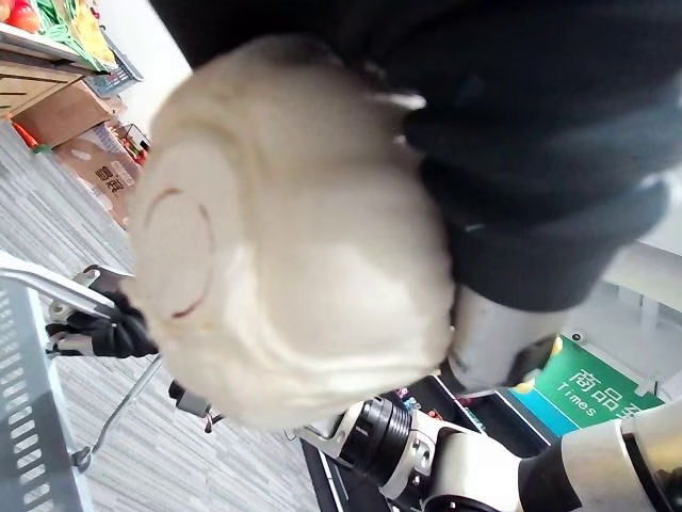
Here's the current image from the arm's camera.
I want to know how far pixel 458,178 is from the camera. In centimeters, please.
6.4
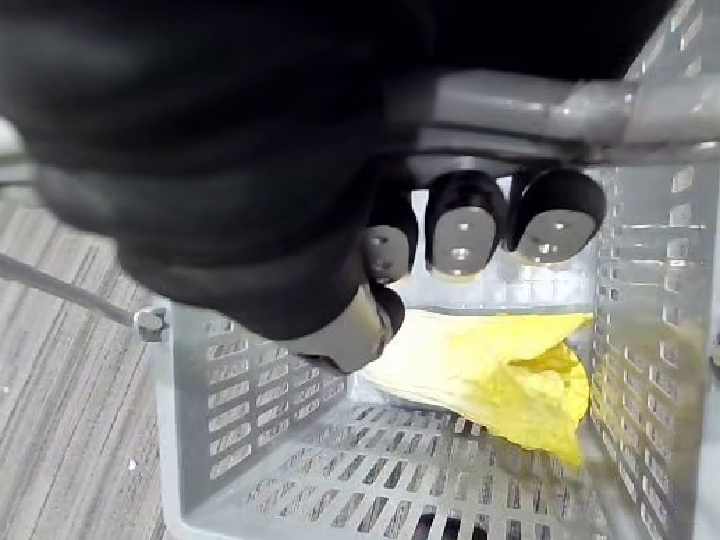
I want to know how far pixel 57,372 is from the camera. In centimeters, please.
68.3
